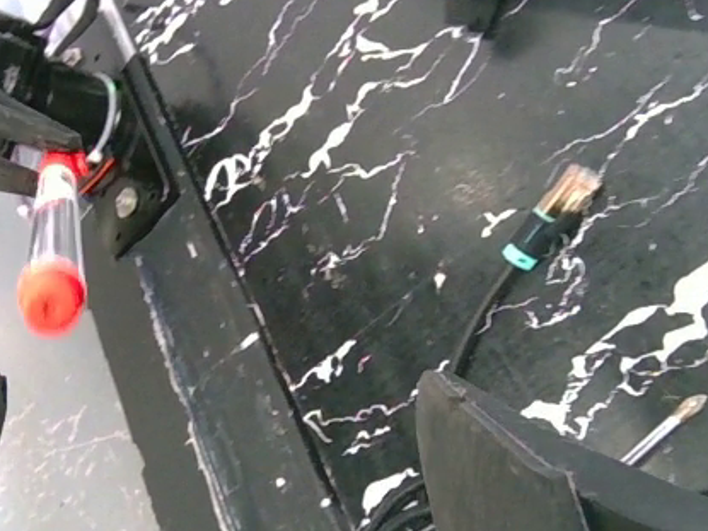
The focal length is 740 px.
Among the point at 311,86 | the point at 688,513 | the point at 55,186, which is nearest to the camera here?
the point at 688,513

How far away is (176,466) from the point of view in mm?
412

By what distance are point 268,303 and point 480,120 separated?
14.1 centimetres

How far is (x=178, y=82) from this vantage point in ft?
1.540

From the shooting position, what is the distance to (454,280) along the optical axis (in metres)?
0.328

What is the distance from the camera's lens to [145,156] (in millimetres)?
469

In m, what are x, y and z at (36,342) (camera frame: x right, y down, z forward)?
(-0.239, 0.058, 0.527)

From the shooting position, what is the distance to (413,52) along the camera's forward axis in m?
0.361

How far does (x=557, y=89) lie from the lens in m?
0.315

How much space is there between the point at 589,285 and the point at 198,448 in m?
0.225

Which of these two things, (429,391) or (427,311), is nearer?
(429,391)

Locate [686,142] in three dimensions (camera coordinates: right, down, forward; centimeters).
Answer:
(11.6, -4.3, 28.3)

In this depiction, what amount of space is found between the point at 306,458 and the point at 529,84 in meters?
0.199

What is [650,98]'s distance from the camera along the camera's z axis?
0.293 metres

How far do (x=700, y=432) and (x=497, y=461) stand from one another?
18.8 centimetres

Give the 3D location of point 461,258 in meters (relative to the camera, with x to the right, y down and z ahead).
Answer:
(0.044, -0.003, 0.328)

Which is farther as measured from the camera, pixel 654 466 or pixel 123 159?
pixel 123 159

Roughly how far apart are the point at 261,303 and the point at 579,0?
0.203 meters

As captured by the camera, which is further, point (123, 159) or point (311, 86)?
point (123, 159)

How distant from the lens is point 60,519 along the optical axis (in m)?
0.475

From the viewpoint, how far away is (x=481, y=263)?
1.056ft

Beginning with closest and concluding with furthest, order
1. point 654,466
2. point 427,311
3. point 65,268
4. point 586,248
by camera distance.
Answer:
point 65,268 < point 654,466 < point 586,248 < point 427,311

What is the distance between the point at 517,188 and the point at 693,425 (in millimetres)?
111
